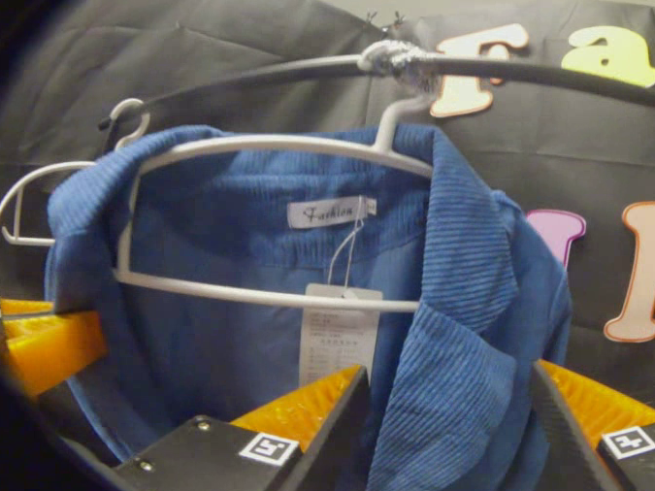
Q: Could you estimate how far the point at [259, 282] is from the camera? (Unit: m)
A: Approximately 0.181 m
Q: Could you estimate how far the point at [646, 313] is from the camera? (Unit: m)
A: Approximately 0.320 m
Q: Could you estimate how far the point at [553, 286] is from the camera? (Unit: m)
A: Approximately 0.201 m
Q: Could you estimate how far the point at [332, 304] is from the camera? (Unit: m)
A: Approximately 0.168 m
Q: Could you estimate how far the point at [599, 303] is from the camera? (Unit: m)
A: Approximately 0.400 m
